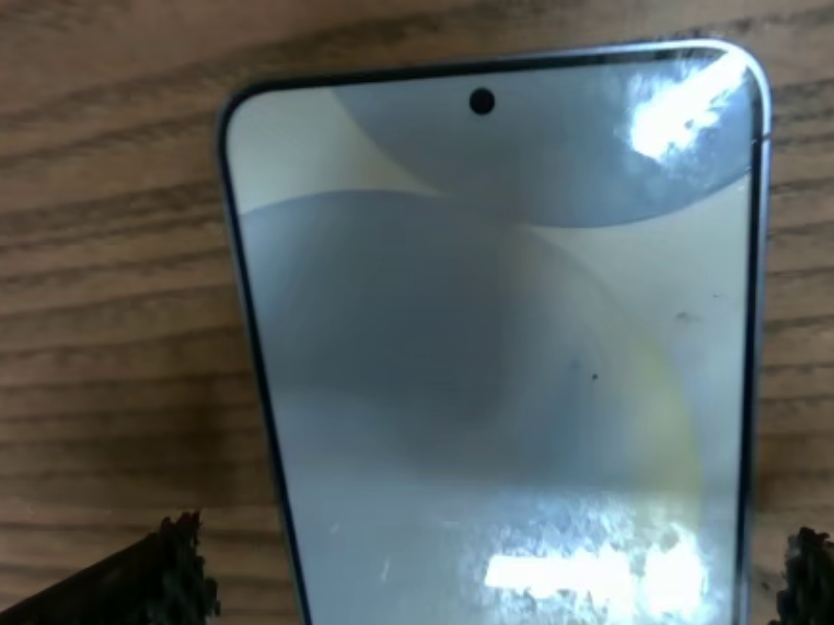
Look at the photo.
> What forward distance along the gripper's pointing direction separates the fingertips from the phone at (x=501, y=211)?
1.6 centimetres.
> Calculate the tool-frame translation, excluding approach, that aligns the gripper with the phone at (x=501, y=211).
Right by 0.1 centimetres; up by 5.1 centimetres.
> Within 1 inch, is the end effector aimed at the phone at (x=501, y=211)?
No.
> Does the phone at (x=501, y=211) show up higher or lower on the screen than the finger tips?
Higher.
